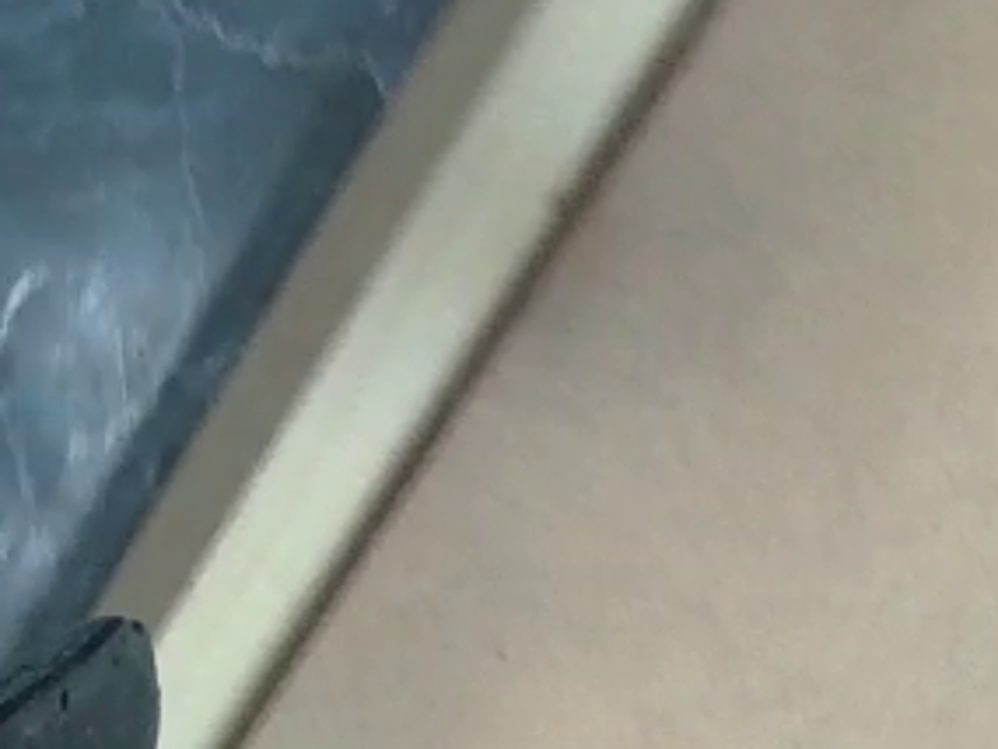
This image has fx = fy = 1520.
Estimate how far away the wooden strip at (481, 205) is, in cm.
15.5
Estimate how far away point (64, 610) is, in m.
0.17
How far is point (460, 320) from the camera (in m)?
0.16
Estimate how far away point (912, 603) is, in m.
0.22
